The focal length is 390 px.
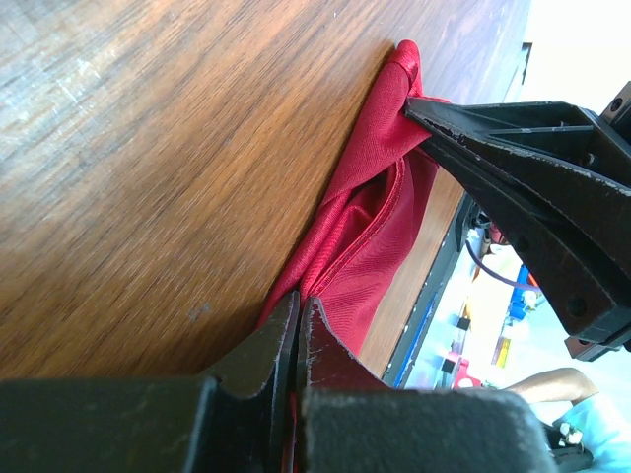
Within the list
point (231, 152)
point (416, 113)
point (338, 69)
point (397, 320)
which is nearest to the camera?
point (231, 152)

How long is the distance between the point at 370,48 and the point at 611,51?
657mm

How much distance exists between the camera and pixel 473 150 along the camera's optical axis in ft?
0.526

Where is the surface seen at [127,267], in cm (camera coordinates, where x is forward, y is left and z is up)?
(8.5, 4.3, -0.6)

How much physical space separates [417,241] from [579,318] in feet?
0.647

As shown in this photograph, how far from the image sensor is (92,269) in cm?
7.8

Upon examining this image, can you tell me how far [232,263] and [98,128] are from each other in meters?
0.056

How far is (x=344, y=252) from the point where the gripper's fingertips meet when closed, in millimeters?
26

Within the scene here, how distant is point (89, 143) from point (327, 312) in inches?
4.36

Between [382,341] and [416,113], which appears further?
[382,341]

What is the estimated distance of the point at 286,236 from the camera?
0.141 m

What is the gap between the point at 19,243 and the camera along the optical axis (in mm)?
65

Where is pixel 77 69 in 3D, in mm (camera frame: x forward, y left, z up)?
(65, 42, 29)

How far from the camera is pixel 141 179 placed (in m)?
0.082

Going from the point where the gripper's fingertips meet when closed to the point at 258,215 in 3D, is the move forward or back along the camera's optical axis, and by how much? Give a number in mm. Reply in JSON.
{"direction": "back", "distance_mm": 26}

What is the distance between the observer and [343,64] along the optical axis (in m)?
0.141

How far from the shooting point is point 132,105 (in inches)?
2.97

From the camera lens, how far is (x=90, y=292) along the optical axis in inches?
3.11

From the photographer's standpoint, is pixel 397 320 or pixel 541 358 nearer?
pixel 397 320

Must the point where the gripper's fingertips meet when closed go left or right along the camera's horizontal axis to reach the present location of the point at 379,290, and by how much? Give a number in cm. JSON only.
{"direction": "right", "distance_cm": 3.5}

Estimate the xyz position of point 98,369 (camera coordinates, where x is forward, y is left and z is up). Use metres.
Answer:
(0.086, 0.051, -0.029)

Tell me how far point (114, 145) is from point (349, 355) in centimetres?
6.6

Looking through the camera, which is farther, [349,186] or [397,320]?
[397,320]

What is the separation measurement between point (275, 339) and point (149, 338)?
32 millimetres

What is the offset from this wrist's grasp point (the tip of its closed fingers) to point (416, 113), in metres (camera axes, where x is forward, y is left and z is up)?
(0.021, -0.050, 0.080)

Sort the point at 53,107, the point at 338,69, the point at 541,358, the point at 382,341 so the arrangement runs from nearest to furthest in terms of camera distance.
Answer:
the point at 53,107
the point at 338,69
the point at 382,341
the point at 541,358

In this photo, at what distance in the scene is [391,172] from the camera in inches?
6.50
